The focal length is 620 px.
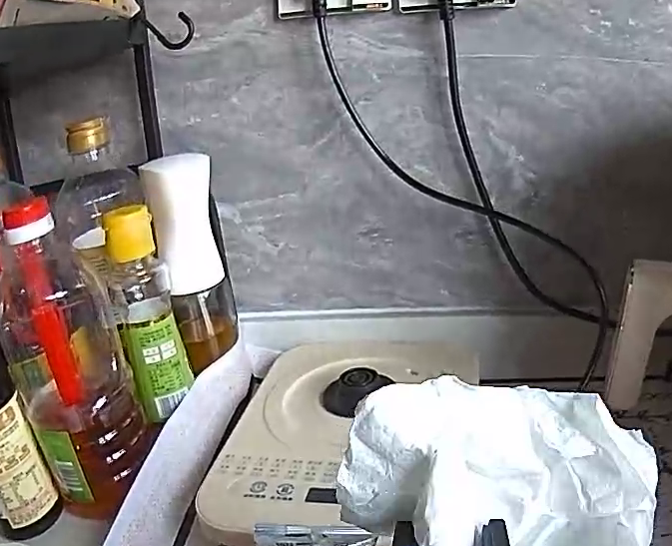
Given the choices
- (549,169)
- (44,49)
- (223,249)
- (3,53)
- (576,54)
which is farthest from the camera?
(223,249)

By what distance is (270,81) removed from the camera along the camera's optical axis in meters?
0.48

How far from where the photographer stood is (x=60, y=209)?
47.0 centimetres

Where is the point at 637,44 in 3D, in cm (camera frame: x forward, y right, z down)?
(41.0, 21.9, -18.6)

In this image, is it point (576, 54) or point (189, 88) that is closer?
point (576, 54)

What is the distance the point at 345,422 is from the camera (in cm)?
41.9

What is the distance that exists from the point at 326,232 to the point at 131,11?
9.84 inches

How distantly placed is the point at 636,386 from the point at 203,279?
0.33 m

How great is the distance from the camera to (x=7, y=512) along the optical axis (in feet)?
1.20

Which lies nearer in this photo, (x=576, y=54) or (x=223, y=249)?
(x=576, y=54)

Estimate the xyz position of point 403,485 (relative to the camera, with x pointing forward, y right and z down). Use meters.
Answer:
(0.113, 0.013, 0.041)

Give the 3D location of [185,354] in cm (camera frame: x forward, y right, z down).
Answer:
(45.9, -11.6, 5.9)

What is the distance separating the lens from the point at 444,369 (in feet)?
1.55

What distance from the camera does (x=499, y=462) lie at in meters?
0.12

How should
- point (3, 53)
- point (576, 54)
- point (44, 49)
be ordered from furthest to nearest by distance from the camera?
point (576, 54)
point (44, 49)
point (3, 53)

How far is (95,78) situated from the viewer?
0.49 m

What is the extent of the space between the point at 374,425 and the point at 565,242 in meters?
0.41

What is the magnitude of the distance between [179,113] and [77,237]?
0.13m

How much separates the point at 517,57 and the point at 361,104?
124 millimetres

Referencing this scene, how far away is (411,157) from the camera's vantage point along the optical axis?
1.573ft

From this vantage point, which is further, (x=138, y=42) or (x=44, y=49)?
(x=138, y=42)

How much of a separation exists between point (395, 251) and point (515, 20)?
0.21m

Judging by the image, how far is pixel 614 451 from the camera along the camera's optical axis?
0.396 ft
